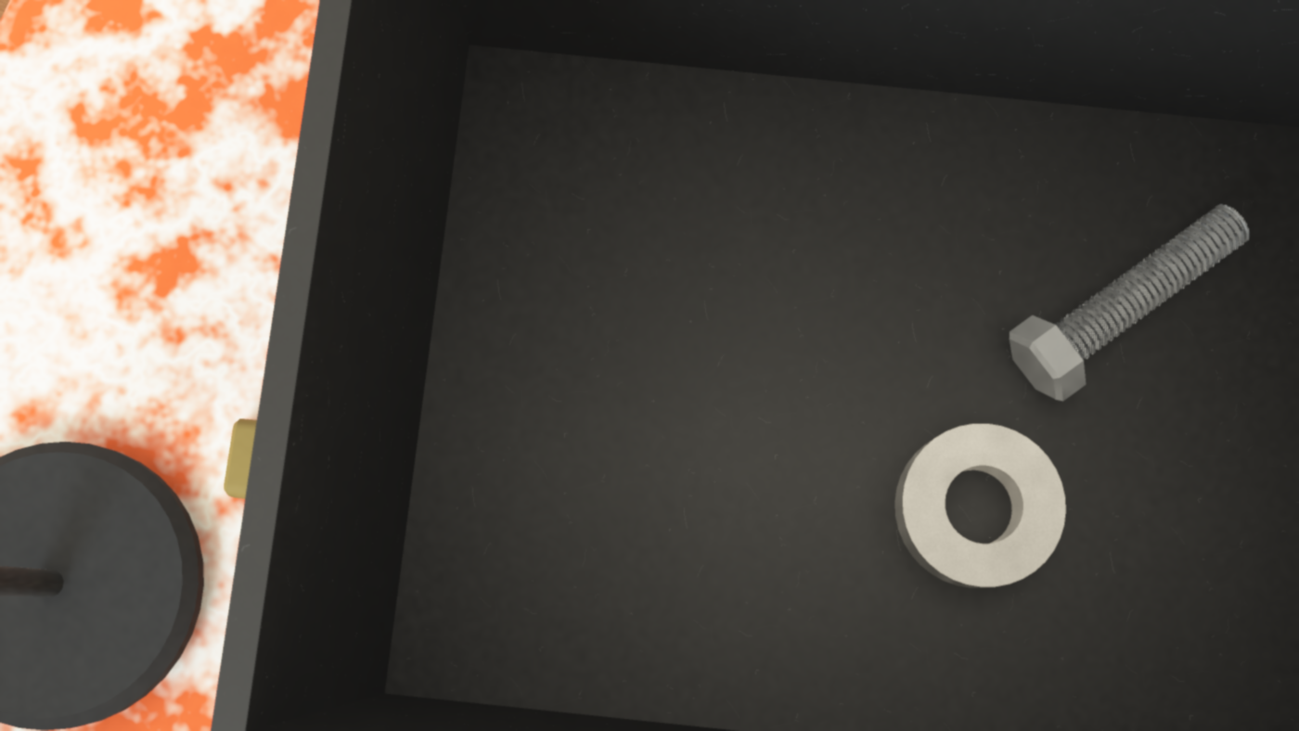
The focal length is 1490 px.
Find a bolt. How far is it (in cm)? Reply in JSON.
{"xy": [1122, 303], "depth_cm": 61.4}
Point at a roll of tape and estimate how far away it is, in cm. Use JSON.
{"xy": [1023, 489], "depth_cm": 60.5}
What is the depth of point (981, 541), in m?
0.621
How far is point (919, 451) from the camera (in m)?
0.617
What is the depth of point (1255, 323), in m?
0.637
